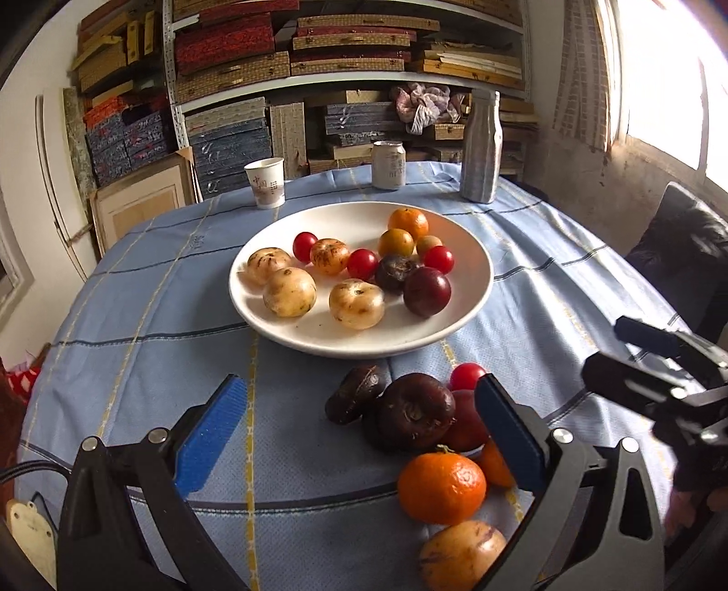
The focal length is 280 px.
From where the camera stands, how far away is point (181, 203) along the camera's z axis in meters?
1.045

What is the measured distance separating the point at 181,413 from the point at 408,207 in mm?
343

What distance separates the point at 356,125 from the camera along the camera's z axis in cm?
114.6

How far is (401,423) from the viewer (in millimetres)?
131

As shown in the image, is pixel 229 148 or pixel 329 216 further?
pixel 229 148

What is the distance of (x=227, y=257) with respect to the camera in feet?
1.130

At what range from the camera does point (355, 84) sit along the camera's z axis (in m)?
1.093

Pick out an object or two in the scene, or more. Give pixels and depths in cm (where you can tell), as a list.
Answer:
- pale striped fruit (460,555)
- white plate (473,291): 23.1 cm
- bench (137,364): 20.9 cm

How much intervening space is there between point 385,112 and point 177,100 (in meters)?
1.004

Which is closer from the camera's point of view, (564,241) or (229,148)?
(564,241)

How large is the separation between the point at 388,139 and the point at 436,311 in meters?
1.284

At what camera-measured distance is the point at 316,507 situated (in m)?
0.130

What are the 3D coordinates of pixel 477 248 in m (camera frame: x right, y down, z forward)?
(0.122, -0.053, 0.270)

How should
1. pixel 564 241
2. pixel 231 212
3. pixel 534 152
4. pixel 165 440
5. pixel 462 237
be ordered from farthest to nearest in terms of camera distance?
1. pixel 534 152
2. pixel 231 212
3. pixel 564 241
4. pixel 462 237
5. pixel 165 440

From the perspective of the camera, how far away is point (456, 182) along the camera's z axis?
1.742 ft

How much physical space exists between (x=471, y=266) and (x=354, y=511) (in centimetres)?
23.5

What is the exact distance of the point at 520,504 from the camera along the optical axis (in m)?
0.114

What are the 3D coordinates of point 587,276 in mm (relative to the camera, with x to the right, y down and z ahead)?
(301, -31, 278)
